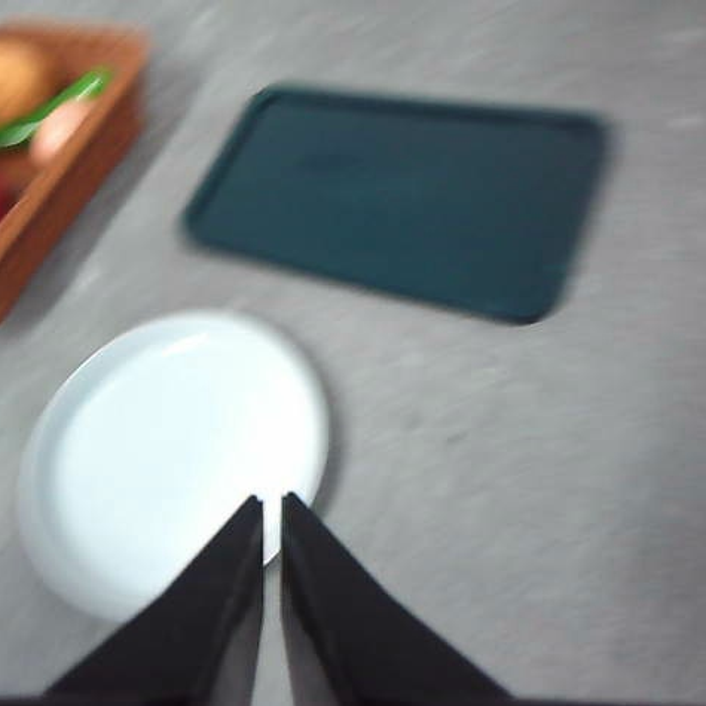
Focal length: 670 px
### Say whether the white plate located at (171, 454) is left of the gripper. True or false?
true

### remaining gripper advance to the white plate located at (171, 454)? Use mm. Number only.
252

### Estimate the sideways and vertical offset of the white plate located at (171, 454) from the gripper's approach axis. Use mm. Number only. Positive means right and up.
[-59, -131]

